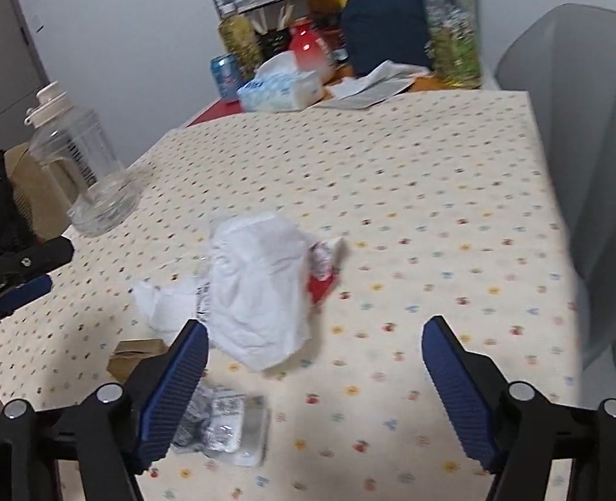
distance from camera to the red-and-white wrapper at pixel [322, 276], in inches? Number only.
11.4
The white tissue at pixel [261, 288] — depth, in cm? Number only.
22.5
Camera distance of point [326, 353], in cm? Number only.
24.1
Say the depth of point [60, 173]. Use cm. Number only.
40.1
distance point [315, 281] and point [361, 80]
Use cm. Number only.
50.2
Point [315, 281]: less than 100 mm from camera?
No
